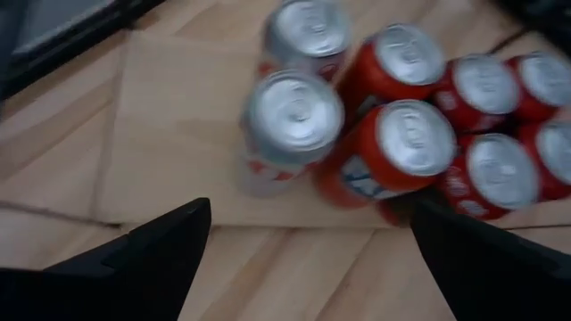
Q1. Guess how far the spot at [53, 77] is from the lens.
A: 30.8 cm B: 65.4 cm
A1. A

Q2. As seen in the photo, which lies farther from the camera: the spot at [385, 275] or the spot at [460, 241]?
A: the spot at [460, 241] B: the spot at [385, 275]
A2. B

Q3. Looking at this photo, would you say the spot at [179, 20] is nearer to the camera than the spot at [205, 129]?
A: No B: Yes
A3. A

Q4. Please tell me the depth of the spot at [87, 45] as seen from the camera.
A: 60.5 cm B: 114.0 cm C: 17.1 cm D: 32.1 cm
A4. D

Q5. Tell me if the spot at [60, 27] is beyond 60 cm from the camera.
A: No B: Yes
A5. A

